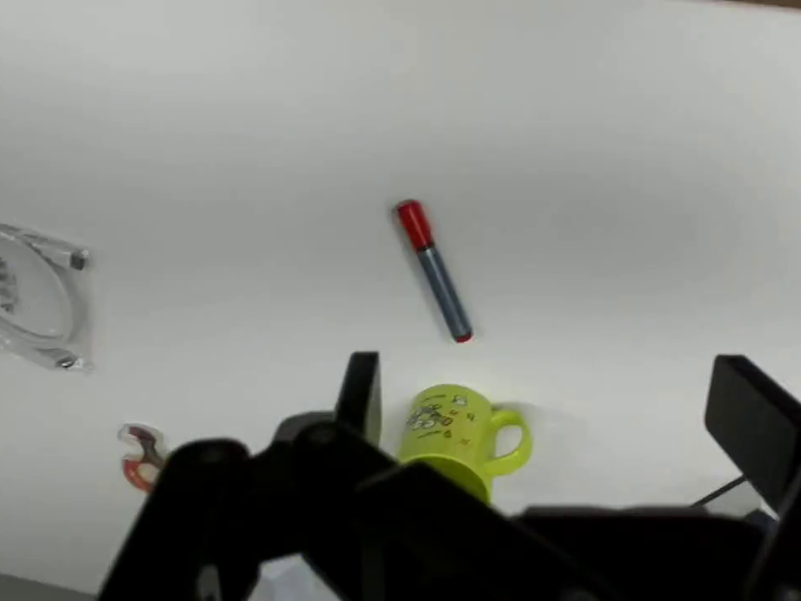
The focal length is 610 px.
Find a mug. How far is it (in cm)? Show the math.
Pixel: (447, 429)
Edges: (408, 411), (522, 466)
Size in pixels = √((522 - 408)² + (466 - 411)²) = 127 px
True size ≈ 10.8 cm
Distance from the camera = focal length × true size / size in pixels = 610 × 10.8 / 127 = 51.9 cm
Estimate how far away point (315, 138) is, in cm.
47.1
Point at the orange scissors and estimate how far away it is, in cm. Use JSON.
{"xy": [143, 456], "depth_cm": 67.6}
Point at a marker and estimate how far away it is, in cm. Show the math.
Pixel: (434, 272)
Edges: (404, 201), (468, 340)
Size in pixels = √((468 - 404)² + (340 - 201)²) = 153 px
True size ≈ 13.0 cm
Distance from the camera = focal length × true size / size in pixels = 610 × 13.0 / 153 = 51.8 cm
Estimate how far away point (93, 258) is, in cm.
55.7
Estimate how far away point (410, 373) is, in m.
0.565
